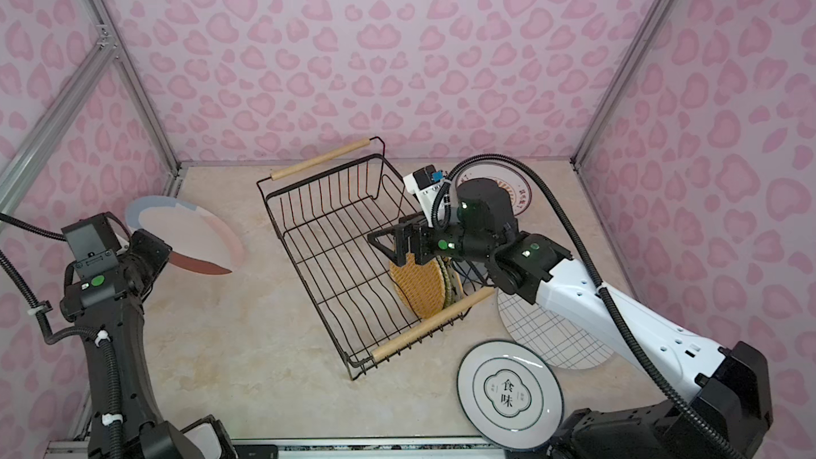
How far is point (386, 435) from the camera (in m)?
0.79
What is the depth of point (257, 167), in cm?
122.5
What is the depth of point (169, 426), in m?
0.40
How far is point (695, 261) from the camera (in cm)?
86.4
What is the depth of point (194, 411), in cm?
81.9
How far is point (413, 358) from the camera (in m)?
0.87
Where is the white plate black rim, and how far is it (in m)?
(509, 392), 0.825 m
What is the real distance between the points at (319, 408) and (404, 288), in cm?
29.9
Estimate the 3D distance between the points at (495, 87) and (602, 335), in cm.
73.9
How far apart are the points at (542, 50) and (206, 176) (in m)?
0.93
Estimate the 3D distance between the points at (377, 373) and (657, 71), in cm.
90.3
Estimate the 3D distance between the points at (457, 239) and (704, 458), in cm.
35.2
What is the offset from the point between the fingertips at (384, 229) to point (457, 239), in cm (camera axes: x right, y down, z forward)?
10.2, 0.7, -10.2
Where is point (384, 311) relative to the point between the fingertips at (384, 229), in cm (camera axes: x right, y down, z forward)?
1.2, 18.8, 16.3
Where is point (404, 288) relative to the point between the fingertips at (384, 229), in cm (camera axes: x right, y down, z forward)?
5.7, 14.5, 20.2
